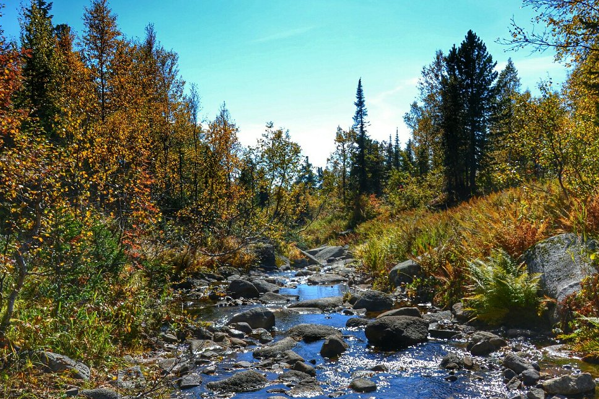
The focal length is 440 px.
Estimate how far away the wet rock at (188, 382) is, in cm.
637.5
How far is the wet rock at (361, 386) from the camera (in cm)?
635.9
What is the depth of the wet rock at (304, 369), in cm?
711.3
